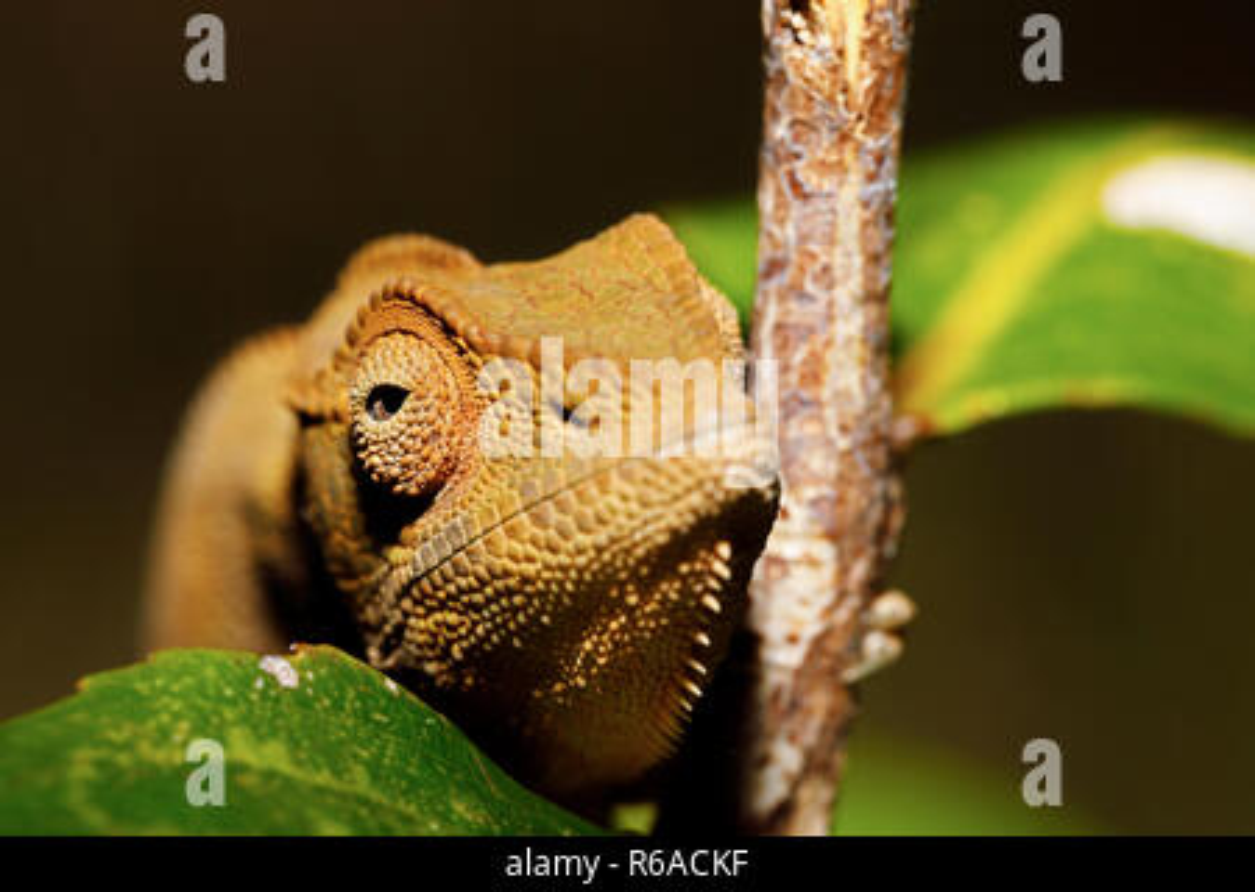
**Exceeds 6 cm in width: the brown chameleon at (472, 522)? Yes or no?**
No

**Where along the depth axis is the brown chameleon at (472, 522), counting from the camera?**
12 cm

